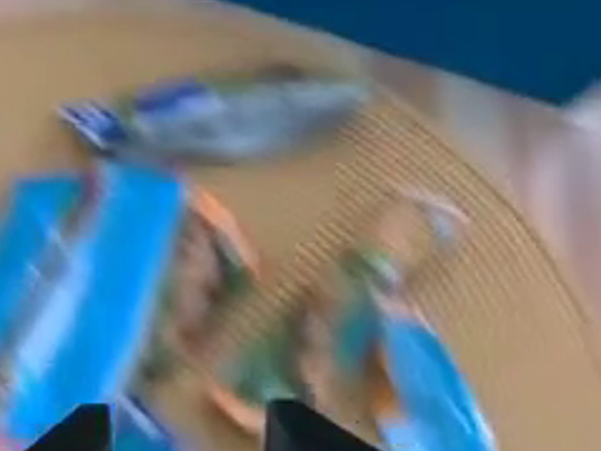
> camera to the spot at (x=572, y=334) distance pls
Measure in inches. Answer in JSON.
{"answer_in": 14.5}
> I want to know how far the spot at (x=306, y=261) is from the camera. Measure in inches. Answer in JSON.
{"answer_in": 13.3}
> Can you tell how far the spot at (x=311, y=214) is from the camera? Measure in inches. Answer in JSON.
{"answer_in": 13.8}
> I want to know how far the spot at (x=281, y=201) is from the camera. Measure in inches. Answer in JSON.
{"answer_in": 13.8}
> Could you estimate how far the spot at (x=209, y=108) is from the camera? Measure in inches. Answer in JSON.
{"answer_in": 13.1}
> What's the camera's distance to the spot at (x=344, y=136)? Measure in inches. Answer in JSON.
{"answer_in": 15.1}
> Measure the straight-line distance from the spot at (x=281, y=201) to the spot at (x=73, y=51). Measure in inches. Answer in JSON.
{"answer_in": 4.5}
